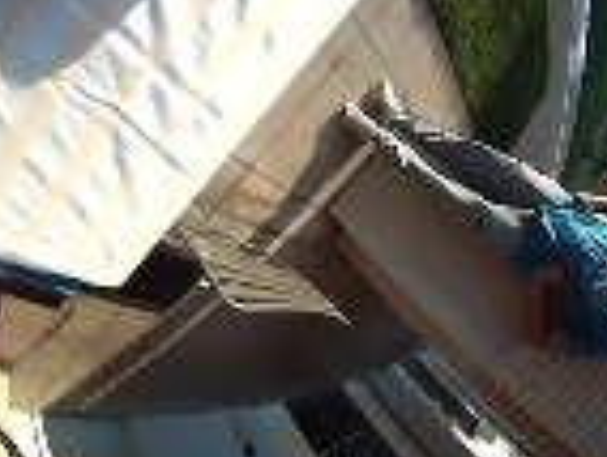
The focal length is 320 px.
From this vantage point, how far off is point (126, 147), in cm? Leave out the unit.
30.8

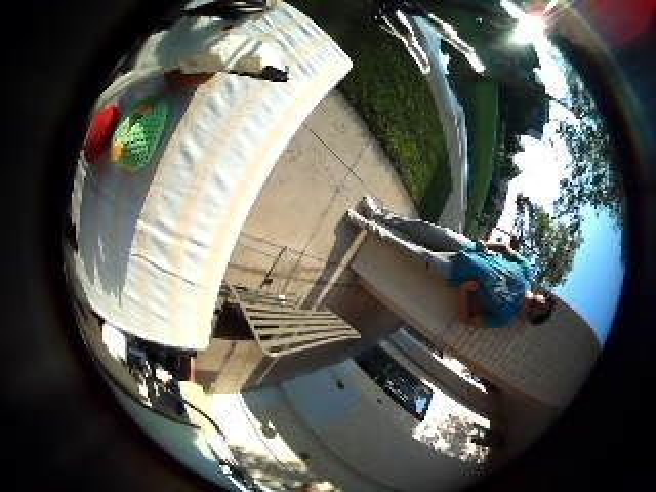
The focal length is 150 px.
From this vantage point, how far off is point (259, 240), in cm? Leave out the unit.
99.3

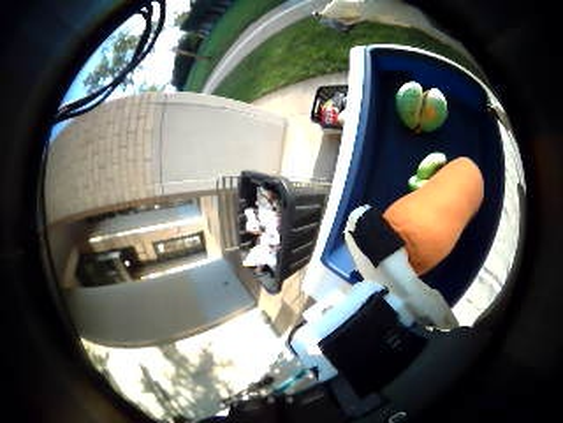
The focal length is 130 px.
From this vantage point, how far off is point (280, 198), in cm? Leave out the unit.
51.1

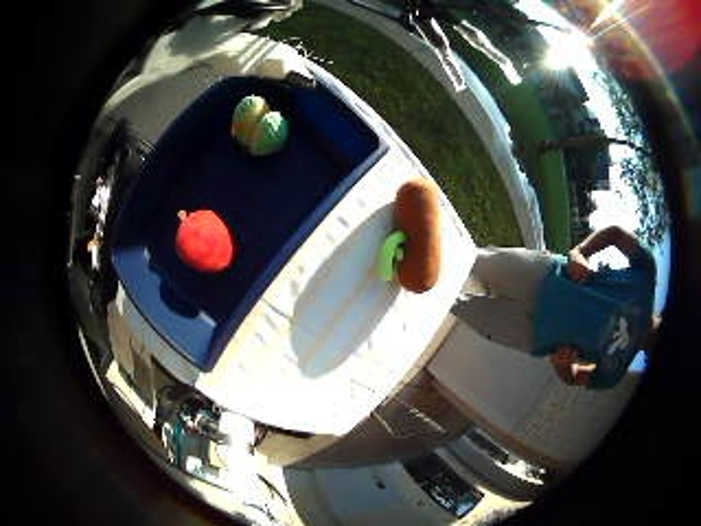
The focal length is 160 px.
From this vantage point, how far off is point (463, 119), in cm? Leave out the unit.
148.5

